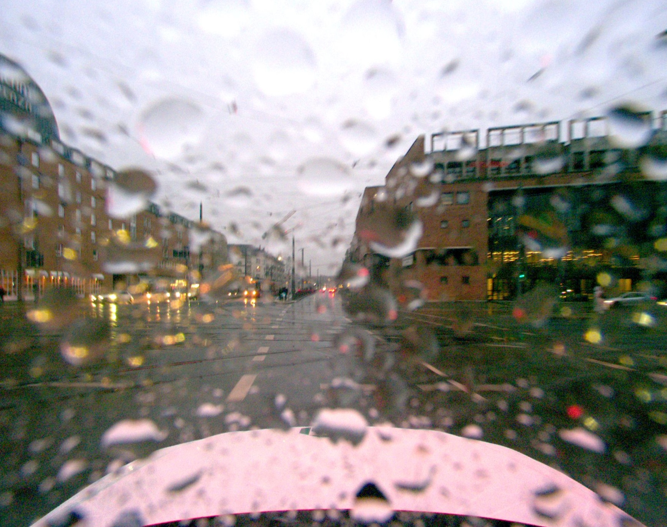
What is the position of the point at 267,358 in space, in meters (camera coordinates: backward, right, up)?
(-8.07, -1.50, -2.14)

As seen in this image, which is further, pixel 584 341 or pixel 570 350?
pixel 584 341

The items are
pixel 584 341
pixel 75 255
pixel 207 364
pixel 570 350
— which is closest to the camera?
pixel 207 364

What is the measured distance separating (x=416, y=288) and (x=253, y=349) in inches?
1498

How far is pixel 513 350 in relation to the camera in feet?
29.8

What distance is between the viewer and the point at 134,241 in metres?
69.2

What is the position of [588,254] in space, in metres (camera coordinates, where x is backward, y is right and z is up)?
(-37.60, 25.96, 0.77)

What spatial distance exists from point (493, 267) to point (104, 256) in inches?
2331

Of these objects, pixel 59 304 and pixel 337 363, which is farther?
pixel 59 304

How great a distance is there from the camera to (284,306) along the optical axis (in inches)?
1448

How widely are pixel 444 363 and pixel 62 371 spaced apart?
7.55 meters

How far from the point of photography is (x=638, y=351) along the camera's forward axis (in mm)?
8906

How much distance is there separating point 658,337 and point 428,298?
32493 mm

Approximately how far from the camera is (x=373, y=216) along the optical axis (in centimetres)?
7103

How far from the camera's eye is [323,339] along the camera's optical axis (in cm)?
1111

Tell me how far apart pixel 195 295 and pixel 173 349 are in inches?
1813

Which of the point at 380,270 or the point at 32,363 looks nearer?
the point at 32,363

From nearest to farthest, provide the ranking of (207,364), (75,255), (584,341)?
(207,364)
(584,341)
(75,255)

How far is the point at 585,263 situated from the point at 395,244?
27.0m

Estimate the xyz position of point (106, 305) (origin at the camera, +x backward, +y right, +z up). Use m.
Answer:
(-37.66, -24.12, -4.43)

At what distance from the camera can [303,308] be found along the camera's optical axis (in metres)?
36.9

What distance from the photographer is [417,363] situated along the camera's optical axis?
7.29m

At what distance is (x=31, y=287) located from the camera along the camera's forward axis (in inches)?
1590
